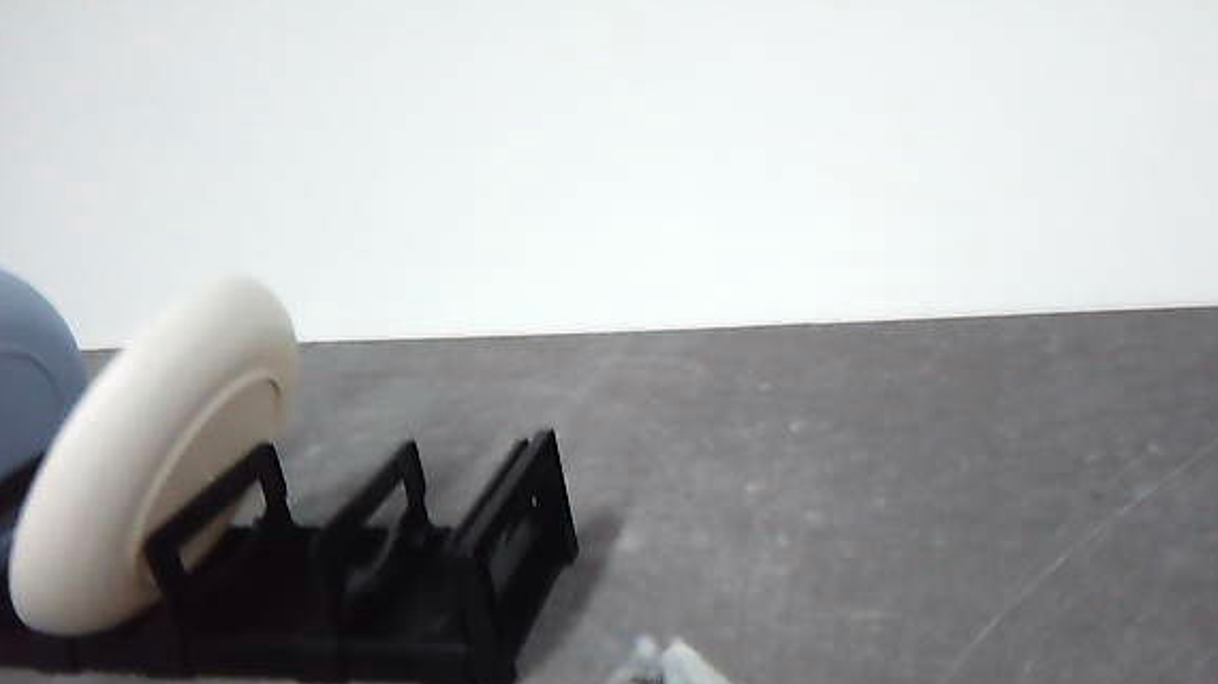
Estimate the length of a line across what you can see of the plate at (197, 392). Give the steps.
True size: about 18.2 cm
Edges: (26, 623), (270, 296)
Size in the image = sqrt((270 - 26)^2 + (623 - 296)^2) = 408 px
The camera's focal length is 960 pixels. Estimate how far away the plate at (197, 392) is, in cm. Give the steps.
Depth = focal length * true size / size in the image = 960 * 18.2 / 408 = 42.8 cm
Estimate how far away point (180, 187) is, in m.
0.83
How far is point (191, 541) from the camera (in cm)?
49.2
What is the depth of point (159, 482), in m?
0.42
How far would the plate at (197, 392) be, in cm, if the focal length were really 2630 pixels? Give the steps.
Depth = focal length * true size / size in the image = 2630 * 18.2 / 408 = 117.3 cm
